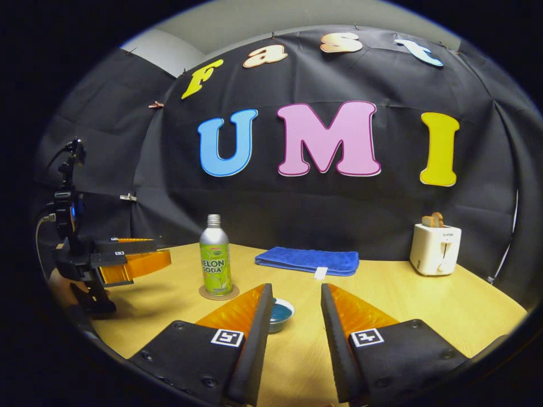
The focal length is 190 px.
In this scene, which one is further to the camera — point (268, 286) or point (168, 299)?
point (168, 299)

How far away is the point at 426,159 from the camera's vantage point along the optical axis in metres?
0.392

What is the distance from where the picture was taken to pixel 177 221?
37.17 inches

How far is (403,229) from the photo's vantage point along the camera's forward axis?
47.6 centimetres

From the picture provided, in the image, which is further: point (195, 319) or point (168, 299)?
point (168, 299)

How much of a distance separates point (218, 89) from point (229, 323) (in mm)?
1093

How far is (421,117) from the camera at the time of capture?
1.215ft

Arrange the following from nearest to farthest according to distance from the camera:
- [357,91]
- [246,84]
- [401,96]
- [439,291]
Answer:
[439,291], [401,96], [357,91], [246,84]

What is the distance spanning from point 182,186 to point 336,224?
812 millimetres

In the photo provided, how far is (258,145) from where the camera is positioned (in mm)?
678

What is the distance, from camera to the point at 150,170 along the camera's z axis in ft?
3.157

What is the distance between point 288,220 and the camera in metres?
0.661

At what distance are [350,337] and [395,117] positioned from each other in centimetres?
64.6

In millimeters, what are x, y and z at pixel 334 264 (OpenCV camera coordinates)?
(181, 203, 482)

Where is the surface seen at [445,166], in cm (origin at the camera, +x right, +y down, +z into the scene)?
(52.6, -13.9, 35.2)

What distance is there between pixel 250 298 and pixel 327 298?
57 mm

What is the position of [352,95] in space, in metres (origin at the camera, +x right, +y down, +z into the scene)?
(0.266, -0.440, 0.491)

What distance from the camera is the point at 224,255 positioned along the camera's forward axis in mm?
319

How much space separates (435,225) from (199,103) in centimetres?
124.9

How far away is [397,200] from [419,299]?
35.8 centimetres

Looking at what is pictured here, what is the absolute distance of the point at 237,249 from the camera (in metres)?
0.730

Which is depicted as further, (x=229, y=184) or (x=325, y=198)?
(x=229, y=184)

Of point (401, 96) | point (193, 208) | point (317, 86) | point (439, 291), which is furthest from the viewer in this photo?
point (193, 208)
